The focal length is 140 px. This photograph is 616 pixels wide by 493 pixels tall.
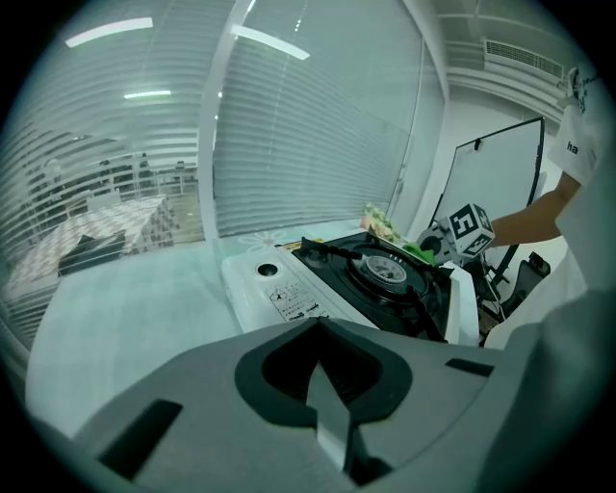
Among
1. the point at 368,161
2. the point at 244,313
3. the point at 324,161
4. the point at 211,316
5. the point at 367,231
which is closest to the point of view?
the point at 244,313

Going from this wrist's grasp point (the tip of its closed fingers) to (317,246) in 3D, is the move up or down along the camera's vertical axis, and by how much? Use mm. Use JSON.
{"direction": "up", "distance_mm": 51}

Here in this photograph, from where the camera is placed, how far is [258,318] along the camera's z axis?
0.365 feet

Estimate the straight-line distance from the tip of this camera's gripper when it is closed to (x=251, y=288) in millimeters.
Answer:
75

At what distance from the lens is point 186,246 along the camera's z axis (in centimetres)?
28.9

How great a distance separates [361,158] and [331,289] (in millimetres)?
640

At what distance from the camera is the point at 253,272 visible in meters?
0.156

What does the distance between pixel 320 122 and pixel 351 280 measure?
48.9 centimetres

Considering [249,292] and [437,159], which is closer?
[249,292]

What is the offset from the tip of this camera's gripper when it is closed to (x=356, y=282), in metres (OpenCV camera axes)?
(0.046, -0.007, 0.063)

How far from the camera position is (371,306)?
0.460 feet

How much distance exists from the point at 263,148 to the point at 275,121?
84mm

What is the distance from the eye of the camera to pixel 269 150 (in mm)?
351

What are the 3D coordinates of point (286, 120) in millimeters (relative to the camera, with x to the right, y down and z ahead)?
(-75, -348, 328)

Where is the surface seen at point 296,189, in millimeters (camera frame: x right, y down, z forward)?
(-54, -189, 465)

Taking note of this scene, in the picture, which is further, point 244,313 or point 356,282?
point 356,282

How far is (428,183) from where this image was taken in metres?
1.461

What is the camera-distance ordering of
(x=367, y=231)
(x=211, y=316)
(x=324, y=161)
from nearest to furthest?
(x=211, y=316), (x=367, y=231), (x=324, y=161)

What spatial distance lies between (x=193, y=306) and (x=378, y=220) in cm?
56.3

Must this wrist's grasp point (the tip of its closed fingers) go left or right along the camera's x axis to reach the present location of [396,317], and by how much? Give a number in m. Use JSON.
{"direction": "right", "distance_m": 0.079}

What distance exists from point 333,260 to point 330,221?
434mm

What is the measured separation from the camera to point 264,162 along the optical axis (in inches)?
14.11

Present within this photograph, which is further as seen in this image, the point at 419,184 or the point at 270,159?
the point at 419,184

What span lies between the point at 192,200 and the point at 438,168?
7.445ft

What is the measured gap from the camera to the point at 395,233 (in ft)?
1.667

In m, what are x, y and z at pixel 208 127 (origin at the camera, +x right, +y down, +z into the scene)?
(-0.222, -0.250, 0.216)

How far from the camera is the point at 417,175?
1093 millimetres
